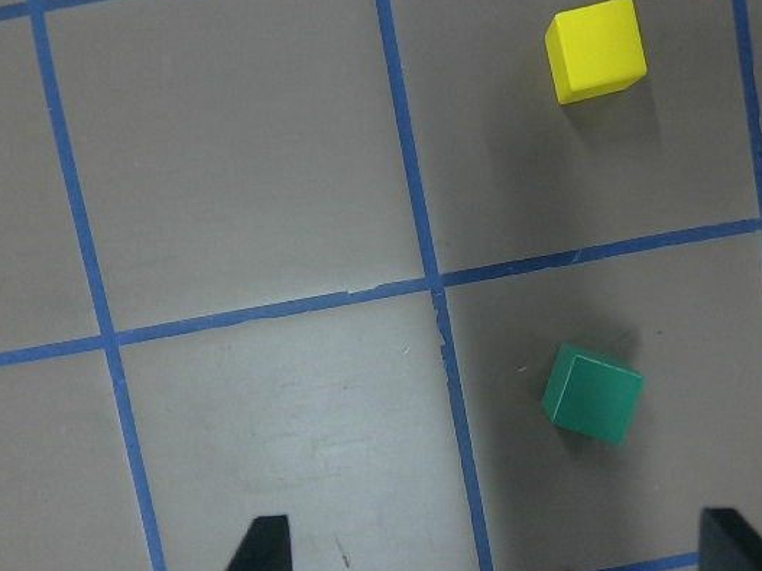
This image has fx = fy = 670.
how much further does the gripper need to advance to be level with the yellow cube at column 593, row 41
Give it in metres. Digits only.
0.279
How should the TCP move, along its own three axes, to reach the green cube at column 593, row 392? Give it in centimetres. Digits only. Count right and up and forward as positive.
8.9, -4.2, 27.4
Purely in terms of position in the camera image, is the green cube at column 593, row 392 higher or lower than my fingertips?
higher
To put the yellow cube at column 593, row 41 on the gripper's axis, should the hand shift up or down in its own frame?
up
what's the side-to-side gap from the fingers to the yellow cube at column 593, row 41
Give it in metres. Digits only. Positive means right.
0.085
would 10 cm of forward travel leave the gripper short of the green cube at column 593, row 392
yep
